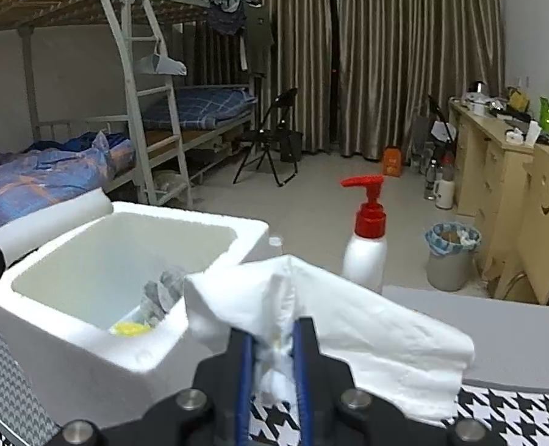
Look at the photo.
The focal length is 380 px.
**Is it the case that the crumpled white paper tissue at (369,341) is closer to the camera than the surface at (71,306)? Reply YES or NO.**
YES.

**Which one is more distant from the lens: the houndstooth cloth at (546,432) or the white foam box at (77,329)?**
The houndstooth cloth is farther.

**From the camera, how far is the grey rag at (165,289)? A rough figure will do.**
32 centimetres, roughly.

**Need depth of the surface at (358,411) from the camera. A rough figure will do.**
Somewhere near 7 centimetres.

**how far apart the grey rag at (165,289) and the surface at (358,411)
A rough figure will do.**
About 28 centimetres apart.

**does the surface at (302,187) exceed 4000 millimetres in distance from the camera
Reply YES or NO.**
NO.

